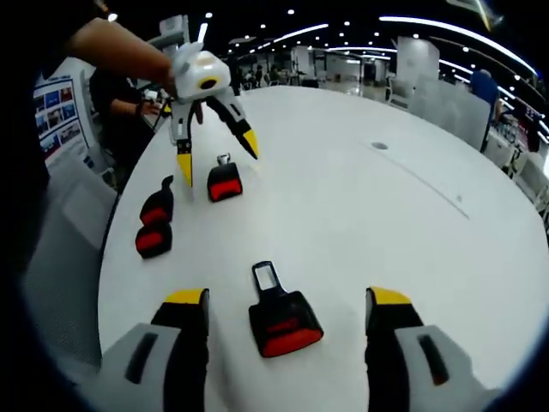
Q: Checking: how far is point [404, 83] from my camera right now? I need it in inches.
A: Around 70.5 inches
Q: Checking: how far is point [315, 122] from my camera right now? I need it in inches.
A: Around 19.4 inches
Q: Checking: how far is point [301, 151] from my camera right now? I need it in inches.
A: Around 13.8 inches
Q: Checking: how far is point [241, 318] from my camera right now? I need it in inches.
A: Around 5.5 inches
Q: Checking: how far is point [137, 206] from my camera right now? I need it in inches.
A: Around 11.0 inches
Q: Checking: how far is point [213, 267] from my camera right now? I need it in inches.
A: Around 7.1 inches
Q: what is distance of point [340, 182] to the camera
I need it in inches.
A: Around 10.5 inches
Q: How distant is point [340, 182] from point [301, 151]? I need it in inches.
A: Around 4.8 inches
